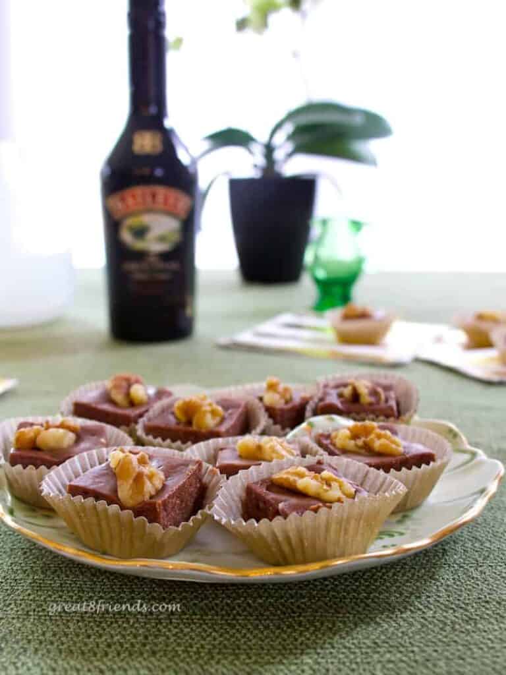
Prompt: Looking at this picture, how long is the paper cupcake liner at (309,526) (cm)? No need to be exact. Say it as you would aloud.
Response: Six centimetres.

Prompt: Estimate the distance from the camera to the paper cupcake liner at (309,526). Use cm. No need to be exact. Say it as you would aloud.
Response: Thirty-six centimetres.

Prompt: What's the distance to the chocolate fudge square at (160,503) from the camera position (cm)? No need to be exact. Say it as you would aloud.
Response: Thirty-seven centimetres.

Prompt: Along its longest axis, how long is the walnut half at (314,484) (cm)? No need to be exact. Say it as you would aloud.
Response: Three centimetres.

